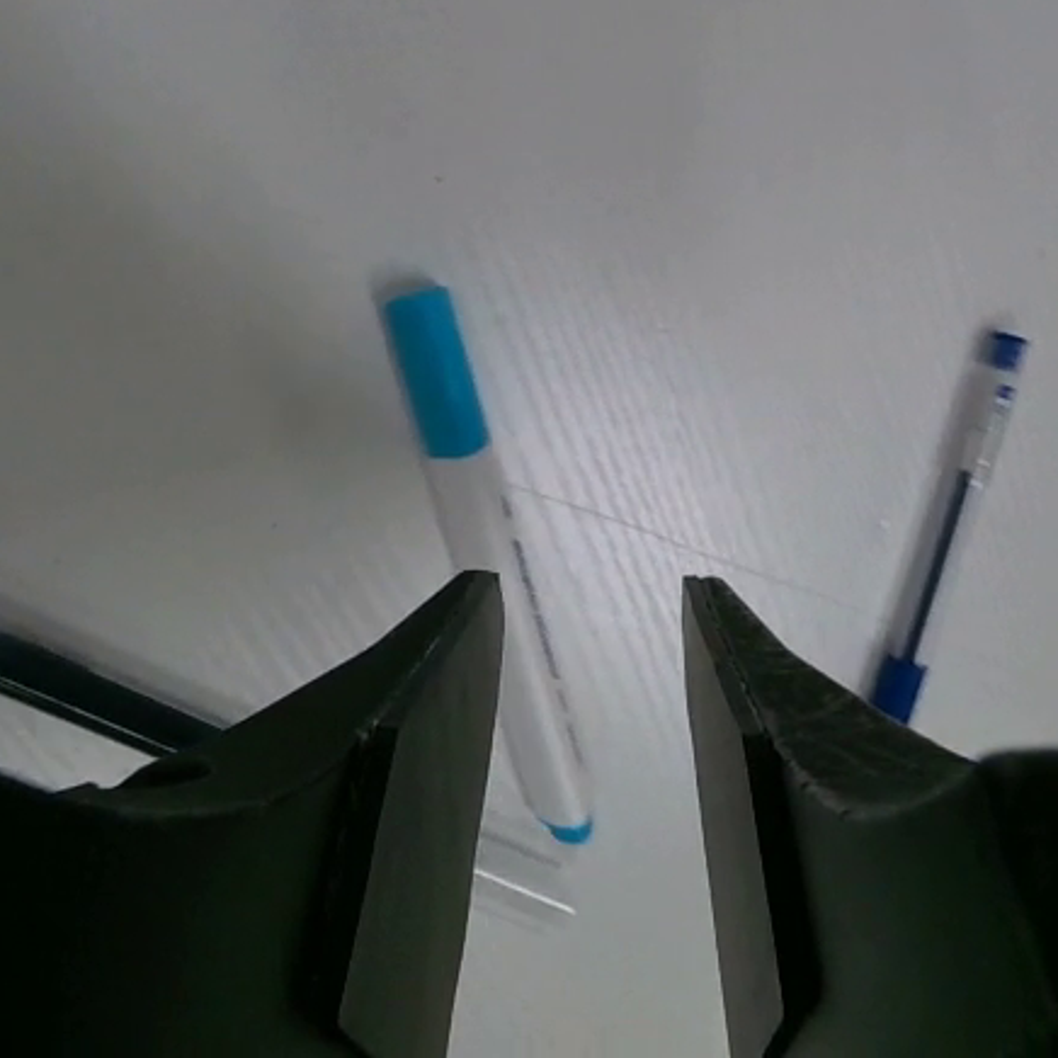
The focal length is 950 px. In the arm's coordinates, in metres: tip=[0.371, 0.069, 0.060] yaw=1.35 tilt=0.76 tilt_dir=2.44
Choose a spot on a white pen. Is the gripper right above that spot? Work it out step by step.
White pen: pixel (469, 498)
Going straight down, the gripper lands at: (503, 523)
Gap right in the picture ≈ -0.006 m
Gap up in the picture ≈ 0.006 m
Picture right, in the arm's axes = (cos(yaw), sin(yaw)) = (cos(1.35), sin(1.35)) = (0.219, 0.976)
Picture up, in the arm's axes = (-sin(yaw), cos(yaw)) = (-0.976, 0.219)
Move = gap right · picture right + gap up · picture up = -0.006 · (0.219, 0.976) + 0.006 · (-0.976, 0.219) = (-0.007, -0.005) m
Goal = tip + move = (0.371, 0.069) + (-0.007, -0.005) = (0.364, 0.064) m
Length of the move = √((-0.007)² + (-0.005)²) = 0.009 m
Lined up (within 0.02 m)? 0.009 < 0.02, so yes
